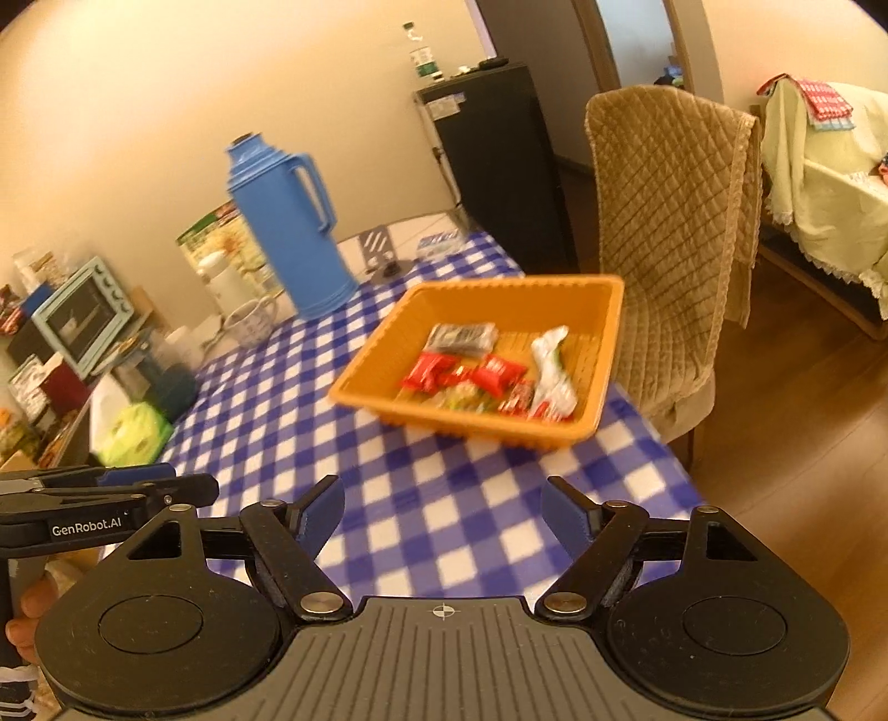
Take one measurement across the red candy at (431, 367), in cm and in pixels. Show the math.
Actual span: about 5.2 cm
Opposite edges: (416, 390), (441, 354)
Span in the image = sqrt((441 - 416)^2 + (390 - 354)^2) = 44 px
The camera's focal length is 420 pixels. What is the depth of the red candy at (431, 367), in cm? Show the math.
Depth = focal length * actual span / span in the image = 420 * 5.2 / 44 = 49.6 cm
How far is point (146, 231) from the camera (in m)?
1.16
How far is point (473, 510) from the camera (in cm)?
35.0
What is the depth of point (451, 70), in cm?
101.3
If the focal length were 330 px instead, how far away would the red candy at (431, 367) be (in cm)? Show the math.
Depth = focal length * actual span / span in the image = 330 * 5.2 / 44 = 39.0 cm
